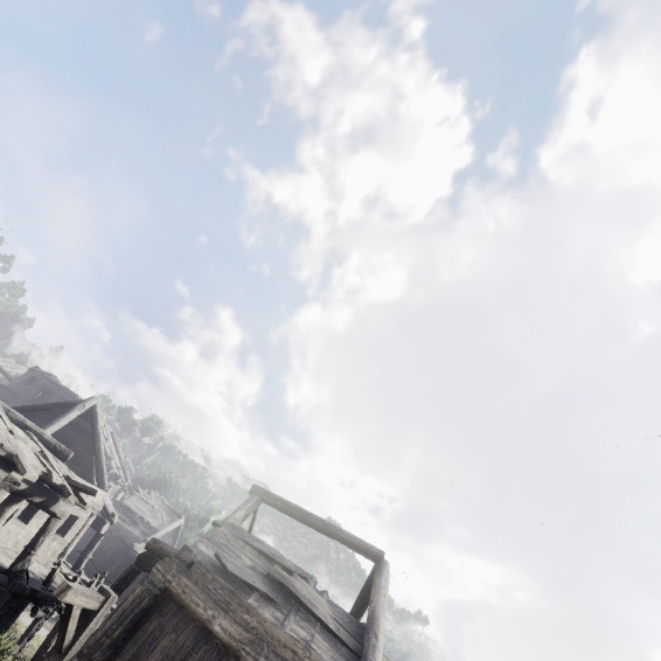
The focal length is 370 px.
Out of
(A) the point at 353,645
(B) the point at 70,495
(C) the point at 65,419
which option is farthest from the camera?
(C) the point at 65,419

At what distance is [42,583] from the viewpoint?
41.5 feet

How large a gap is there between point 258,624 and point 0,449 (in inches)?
306

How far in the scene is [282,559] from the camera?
10.1 metres

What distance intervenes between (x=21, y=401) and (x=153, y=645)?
3499 cm

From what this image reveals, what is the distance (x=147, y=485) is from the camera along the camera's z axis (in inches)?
1823

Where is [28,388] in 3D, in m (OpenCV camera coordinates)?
(-27.86, 5.31, 33.49)

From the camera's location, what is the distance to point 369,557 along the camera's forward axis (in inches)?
487

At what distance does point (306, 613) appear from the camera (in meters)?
8.75

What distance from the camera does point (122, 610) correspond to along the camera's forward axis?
7445 mm

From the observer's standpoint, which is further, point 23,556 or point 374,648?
point 23,556

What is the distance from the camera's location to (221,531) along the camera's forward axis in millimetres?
10037

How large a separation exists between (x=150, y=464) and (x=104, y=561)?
5498 cm

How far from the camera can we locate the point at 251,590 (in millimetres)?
8499

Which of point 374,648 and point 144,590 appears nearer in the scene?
point 144,590

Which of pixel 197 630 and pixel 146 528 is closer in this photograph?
pixel 197 630

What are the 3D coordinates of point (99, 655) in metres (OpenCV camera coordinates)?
(-4.36, 6.10, 6.98)

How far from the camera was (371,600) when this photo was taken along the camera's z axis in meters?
10.2

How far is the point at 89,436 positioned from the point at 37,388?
2078 centimetres

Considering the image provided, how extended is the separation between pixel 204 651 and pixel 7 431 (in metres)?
8.16

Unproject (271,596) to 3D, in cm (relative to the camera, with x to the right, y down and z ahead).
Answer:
(-137, 602, 854)

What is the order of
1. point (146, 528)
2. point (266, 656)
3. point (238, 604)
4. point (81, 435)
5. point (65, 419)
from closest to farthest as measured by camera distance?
point (266, 656) < point (238, 604) < point (65, 419) < point (81, 435) < point (146, 528)

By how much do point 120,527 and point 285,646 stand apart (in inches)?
1034
